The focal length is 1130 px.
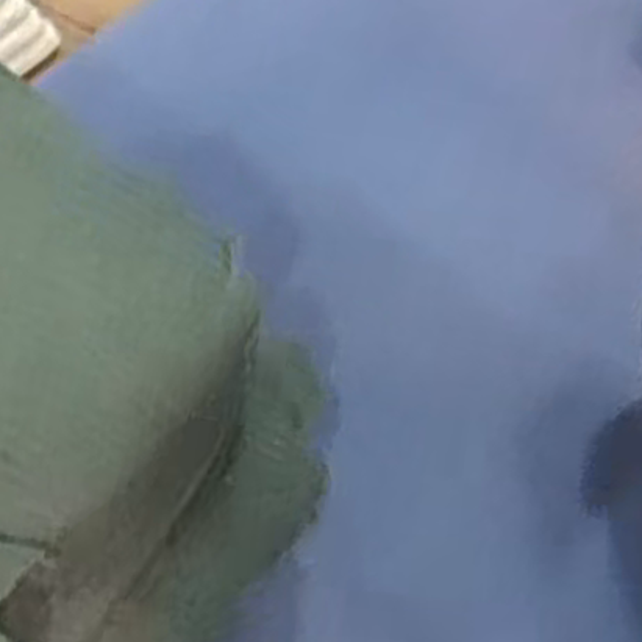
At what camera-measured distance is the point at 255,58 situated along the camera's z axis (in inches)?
40.30

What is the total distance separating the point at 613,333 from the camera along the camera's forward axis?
0.86 m

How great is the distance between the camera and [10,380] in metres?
0.59

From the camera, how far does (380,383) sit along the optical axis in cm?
85.0

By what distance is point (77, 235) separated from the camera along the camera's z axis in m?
0.63

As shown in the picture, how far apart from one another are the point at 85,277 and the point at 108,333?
0.04 meters

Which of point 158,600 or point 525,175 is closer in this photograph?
point 158,600

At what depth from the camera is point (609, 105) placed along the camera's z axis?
957mm

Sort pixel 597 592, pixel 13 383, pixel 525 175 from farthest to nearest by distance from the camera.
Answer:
pixel 525 175, pixel 597 592, pixel 13 383

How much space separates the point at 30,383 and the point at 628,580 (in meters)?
0.41

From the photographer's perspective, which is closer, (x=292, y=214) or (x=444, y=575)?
(x=444, y=575)

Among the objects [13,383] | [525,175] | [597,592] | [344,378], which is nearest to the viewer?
[13,383]

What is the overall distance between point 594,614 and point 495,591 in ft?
0.21

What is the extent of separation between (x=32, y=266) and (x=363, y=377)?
0.30 meters

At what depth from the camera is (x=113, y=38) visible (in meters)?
1.09

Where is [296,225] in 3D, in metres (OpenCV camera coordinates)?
(-0.021, -0.078, 0.924)

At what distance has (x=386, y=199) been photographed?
937mm

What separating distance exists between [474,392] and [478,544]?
11.5cm

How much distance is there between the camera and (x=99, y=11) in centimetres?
210.0

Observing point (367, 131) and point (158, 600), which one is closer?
point (158, 600)

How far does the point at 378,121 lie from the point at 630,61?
0.742 ft

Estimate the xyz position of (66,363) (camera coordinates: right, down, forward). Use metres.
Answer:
(-0.133, 0.022, 0.592)

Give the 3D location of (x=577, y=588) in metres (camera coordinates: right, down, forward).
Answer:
(0.167, 0.173, 0.759)
